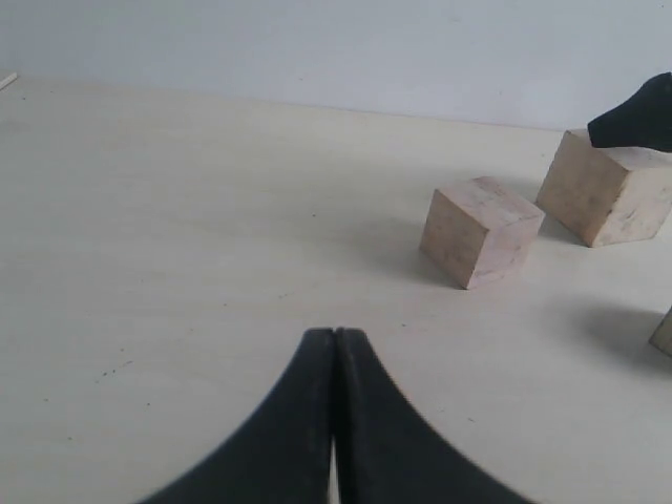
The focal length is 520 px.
The distance from the camera to pixel <50, 86> is 63.3 cm.
The segment joining pixel <554, 256> and pixel <225, 261> has a length of 27.6 cm.
Between pixel <280, 298> and pixel <428, 190>, the one more in the foreground is pixel <280, 298>.
Out of pixel <670, 228> and pixel <342, 42>, the one further from the camera is pixel <342, 42>.
The distance between the camera and pixel <554, 256> comes out to 44.2 cm.
Pixel <225, 261> appears at a camera distance of 40.4 cm.
Between pixel <670, 228> and pixel <428, 190>, the distance is 22.8 cm.
